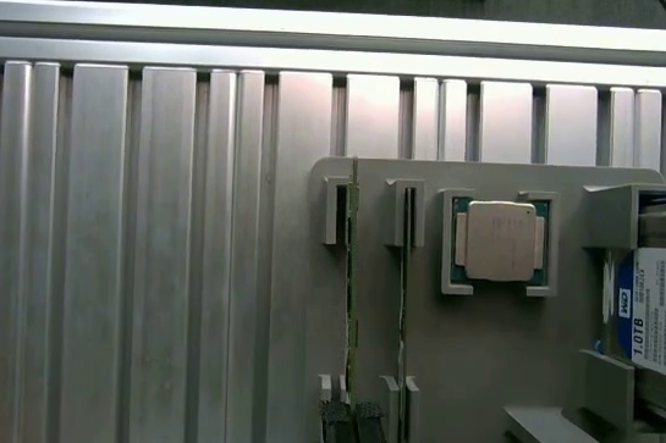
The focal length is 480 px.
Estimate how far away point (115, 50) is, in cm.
27.8
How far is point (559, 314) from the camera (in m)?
0.28
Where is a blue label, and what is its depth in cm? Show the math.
Location: (623, 298)
Edges: (623, 350), (624, 259)
Size in the image = √((624 − 623)² + (350 − 259)²) = 91 px
Real size ≈ 4.8 cm
Distance from the camera = focal length × real size ÷ size in the image = 480 × 4.8 ÷ 91 = 25.3 cm
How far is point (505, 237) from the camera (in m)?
0.26
